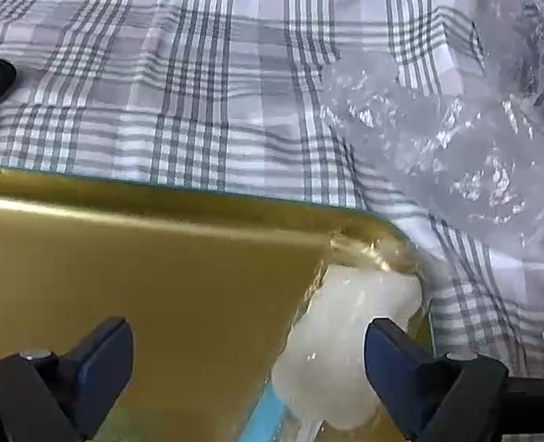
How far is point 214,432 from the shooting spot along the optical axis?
0.265 meters

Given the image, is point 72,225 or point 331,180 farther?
point 331,180

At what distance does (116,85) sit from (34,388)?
35.4 centimetres

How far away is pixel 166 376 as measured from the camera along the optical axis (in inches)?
10.94

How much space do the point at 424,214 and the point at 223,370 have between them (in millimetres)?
169

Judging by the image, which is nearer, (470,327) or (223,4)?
(470,327)

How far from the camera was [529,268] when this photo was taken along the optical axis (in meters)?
0.360

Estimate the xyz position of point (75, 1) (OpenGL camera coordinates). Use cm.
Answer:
(-18.8, 20.8, -49.9)

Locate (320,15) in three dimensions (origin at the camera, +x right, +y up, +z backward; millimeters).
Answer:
(46, 191, -510)

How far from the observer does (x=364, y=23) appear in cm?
50.8

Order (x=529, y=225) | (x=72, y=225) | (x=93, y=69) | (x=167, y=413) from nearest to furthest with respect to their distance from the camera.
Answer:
(x=167, y=413) < (x=72, y=225) < (x=529, y=225) < (x=93, y=69)

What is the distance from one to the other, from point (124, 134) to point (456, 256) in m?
0.226

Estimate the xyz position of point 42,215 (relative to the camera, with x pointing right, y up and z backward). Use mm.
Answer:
(-131, 2, -310)

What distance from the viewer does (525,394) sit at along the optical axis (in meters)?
0.084

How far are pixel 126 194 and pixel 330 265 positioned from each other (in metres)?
0.121

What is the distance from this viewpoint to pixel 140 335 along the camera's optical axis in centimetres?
28.7

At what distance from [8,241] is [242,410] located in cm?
15.8

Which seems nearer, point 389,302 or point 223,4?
point 389,302

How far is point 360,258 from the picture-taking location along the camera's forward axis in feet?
1.083

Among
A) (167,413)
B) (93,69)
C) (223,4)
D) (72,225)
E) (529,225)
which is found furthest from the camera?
(223,4)

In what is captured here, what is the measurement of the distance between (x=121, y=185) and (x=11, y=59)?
0.638 ft

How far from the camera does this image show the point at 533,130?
1.103 ft

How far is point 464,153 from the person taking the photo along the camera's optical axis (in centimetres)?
33.6
